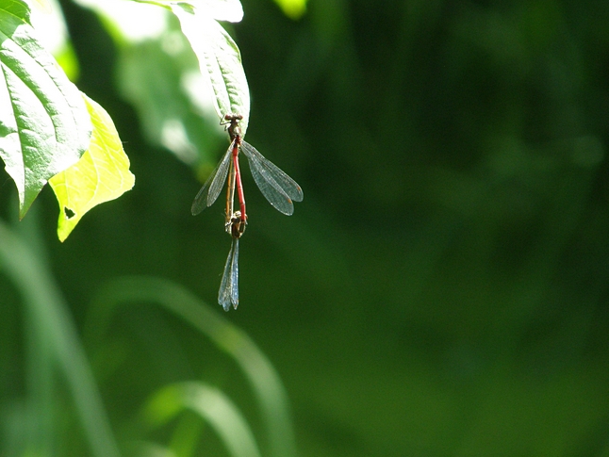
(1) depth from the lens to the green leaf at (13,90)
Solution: 35.3 centimeters
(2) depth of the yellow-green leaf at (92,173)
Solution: 38.3 centimeters
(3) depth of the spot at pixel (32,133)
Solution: 35.2 centimeters
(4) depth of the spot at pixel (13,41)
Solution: 35.6 centimeters
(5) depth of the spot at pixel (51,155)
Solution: 35.2 centimeters
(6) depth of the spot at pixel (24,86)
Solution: 35.5 centimeters
